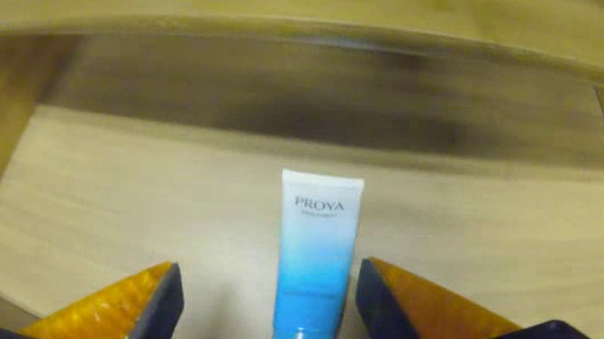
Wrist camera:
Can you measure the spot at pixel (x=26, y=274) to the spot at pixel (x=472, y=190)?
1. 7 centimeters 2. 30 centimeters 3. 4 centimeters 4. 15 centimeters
2
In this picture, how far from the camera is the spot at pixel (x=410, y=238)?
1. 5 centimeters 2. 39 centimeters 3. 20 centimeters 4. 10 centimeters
3
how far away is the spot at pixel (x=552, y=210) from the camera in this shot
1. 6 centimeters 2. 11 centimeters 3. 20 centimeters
3
